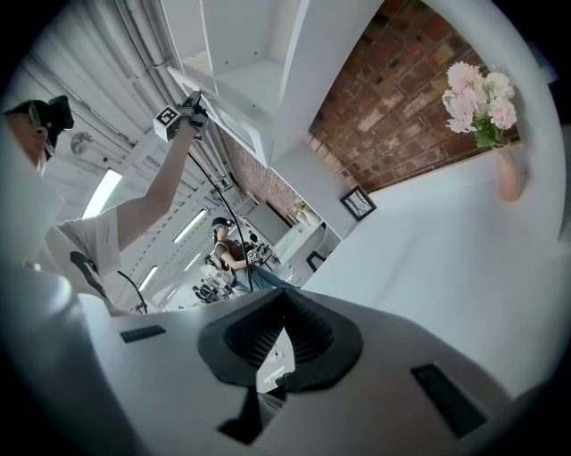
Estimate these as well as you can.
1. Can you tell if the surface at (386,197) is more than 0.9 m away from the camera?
nope
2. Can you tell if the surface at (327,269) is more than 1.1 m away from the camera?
nope
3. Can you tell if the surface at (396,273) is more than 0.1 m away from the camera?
yep
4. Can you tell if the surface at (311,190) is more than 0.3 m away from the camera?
yep
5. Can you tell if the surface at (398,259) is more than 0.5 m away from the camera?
nope
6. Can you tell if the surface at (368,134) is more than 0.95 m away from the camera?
nope
